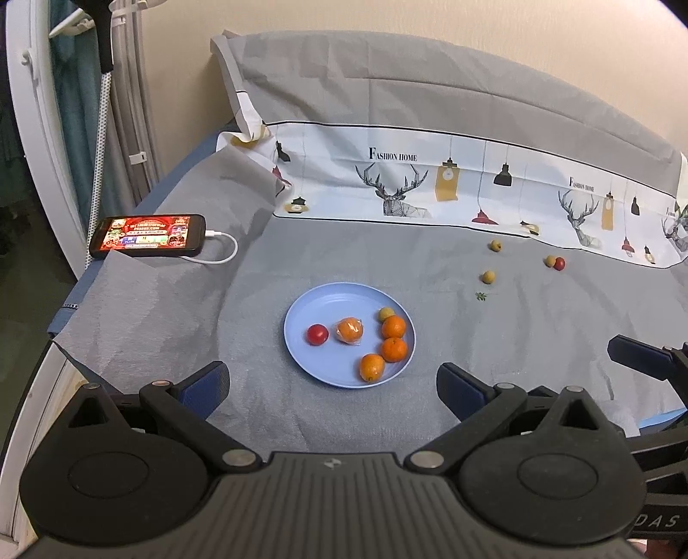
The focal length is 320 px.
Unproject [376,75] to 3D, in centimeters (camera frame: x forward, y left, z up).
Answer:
(64.2, -9.9, 50.8)

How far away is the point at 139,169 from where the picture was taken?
2.452 ft

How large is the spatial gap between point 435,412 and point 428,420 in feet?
0.052

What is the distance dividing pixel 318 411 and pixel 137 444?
365mm

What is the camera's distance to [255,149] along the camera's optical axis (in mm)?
629

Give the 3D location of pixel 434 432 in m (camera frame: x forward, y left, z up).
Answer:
(0.382, -0.134, -0.194)

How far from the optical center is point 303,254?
2.032 feet

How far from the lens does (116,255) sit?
30.8cm

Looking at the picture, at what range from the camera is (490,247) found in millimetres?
681

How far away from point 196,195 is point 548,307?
0.695 metres

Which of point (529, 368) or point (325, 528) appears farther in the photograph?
point (529, 368)

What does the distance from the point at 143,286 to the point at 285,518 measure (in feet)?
1.078

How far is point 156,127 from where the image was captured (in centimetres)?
89.3

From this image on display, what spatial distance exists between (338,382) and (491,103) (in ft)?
2.474

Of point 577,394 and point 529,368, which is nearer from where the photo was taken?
point 577,394

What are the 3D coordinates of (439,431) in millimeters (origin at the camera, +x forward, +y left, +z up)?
(383, -141, -194)

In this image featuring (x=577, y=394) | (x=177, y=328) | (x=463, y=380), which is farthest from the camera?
(x=177, y=328)

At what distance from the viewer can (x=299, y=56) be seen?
2.041 ft

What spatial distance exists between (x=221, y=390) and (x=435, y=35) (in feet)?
3.189

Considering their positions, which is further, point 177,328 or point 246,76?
point 246,76

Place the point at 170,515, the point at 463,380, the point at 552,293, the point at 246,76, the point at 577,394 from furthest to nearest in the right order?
the point at 246,76
the point at 552,293
the point at 463,380
the point at 577,394
the point at 170,515

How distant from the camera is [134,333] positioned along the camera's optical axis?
0.894 ft

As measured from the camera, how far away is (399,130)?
0.710 meters
